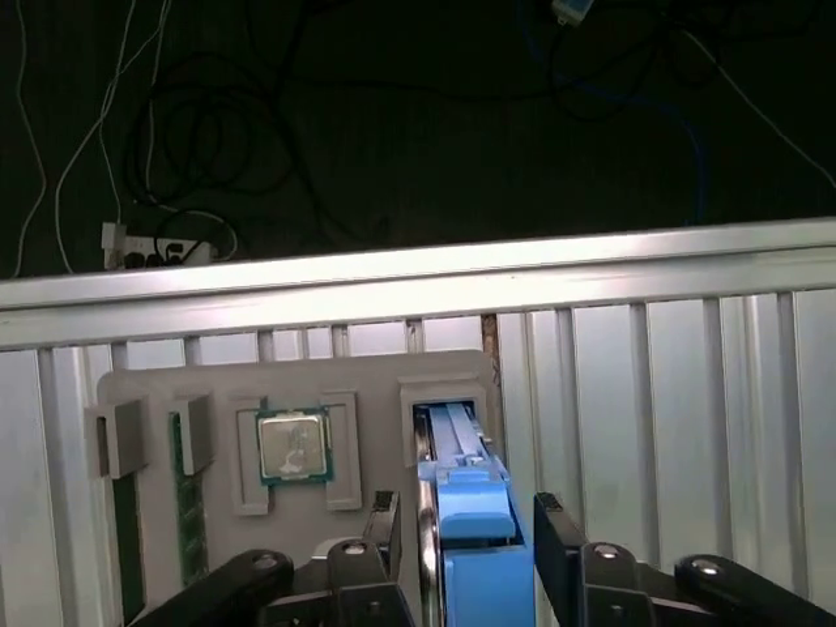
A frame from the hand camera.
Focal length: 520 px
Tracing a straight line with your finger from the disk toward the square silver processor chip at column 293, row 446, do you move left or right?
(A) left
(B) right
A
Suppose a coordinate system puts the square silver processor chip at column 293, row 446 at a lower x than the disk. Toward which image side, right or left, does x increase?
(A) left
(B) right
B
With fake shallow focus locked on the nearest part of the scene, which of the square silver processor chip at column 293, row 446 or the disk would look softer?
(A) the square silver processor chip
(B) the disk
A
